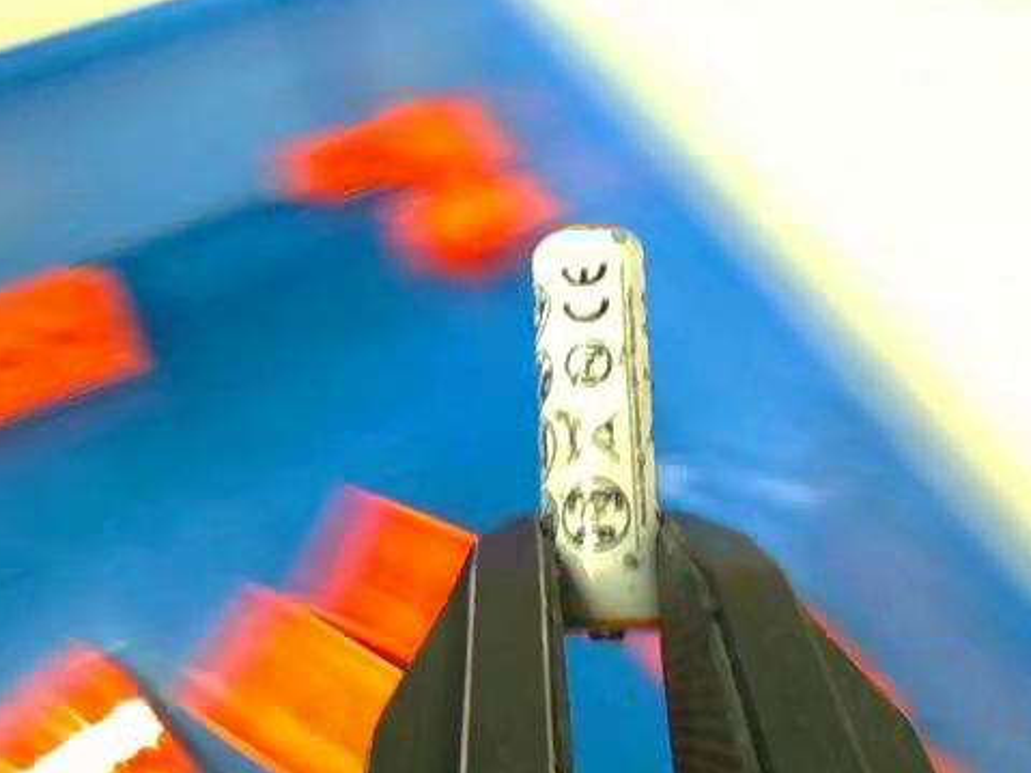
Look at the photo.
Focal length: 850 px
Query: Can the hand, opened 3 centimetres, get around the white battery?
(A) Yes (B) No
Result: (A) Yes
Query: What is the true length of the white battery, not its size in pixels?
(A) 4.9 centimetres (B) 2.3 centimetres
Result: (A) 4.9 centimetres
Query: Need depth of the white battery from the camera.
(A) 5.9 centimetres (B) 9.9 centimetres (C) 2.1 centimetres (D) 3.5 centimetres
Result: (B) 9.9 centimetres
